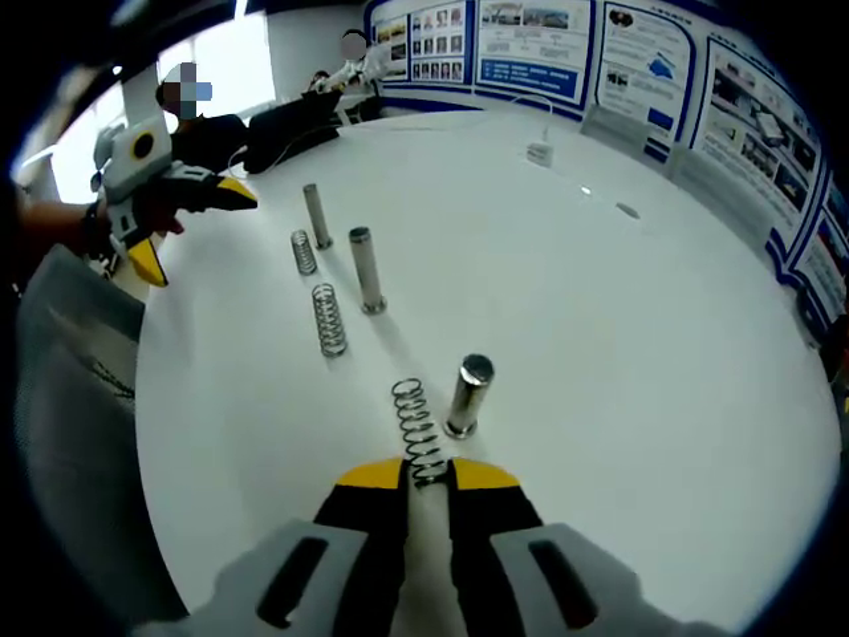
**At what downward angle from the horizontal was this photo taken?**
50 degrees.

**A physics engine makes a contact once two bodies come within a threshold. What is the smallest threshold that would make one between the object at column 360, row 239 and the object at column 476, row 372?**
3.3 inches.

